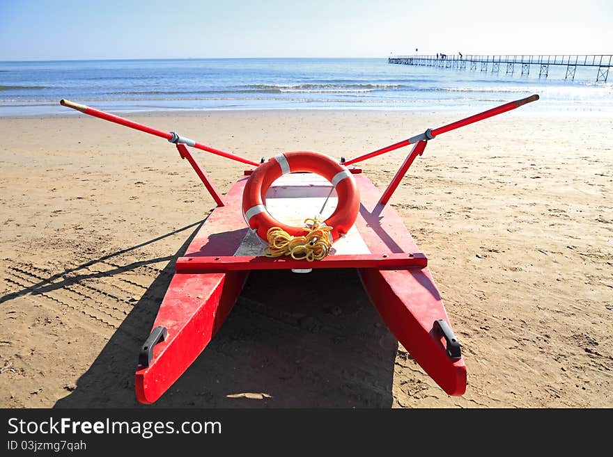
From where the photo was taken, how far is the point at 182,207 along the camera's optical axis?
4.96 m

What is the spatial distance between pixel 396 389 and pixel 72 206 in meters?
4.53

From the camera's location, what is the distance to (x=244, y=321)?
271 cm

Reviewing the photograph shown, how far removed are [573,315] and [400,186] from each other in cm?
312

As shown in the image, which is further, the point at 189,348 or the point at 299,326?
the point at 299,326

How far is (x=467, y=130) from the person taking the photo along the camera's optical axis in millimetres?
10055

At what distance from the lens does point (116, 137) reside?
9375 mm

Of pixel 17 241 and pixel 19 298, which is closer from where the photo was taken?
pixel 19 298

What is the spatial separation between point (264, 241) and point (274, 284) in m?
0.61

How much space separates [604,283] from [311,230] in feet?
7.98

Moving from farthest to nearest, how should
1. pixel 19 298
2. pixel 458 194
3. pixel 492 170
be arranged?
1. pixel 492 170
2. pixel 458 194
3. pixel 19 298

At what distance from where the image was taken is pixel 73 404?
6.82ft

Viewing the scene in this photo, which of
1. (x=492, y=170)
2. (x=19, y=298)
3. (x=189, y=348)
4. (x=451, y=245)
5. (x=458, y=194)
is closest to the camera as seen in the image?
(x=189, y=348)

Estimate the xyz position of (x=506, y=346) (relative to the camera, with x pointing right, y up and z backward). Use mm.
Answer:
(1241, -732, -2512)

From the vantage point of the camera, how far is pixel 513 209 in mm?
4703

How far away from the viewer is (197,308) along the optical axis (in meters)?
2.08

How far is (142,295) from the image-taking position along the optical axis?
307 centimetres

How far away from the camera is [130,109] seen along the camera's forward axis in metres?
15.0

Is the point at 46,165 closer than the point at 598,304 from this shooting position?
No

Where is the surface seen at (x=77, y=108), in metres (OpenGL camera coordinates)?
(-1.43, 0.75, -2.52)

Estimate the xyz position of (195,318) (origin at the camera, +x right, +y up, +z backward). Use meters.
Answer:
(-0.56, -0.46, -2.05)

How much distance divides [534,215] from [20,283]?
505 centimetres

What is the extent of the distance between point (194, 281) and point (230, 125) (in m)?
9.35
